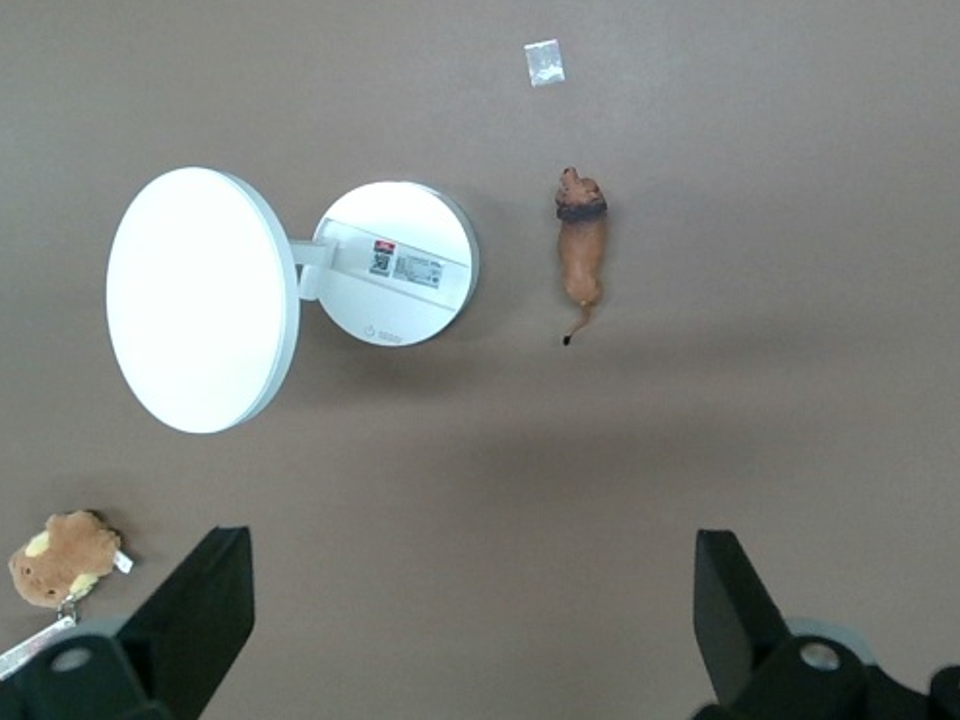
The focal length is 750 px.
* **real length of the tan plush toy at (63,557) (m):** 0.08
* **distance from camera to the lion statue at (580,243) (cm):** 50
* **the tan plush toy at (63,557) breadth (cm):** 6
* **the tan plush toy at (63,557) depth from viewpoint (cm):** 58
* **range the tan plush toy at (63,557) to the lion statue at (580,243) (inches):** 19
